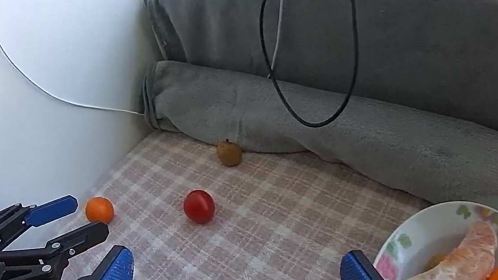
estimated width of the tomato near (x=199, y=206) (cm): 3.3
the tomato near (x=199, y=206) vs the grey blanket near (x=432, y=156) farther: tomato
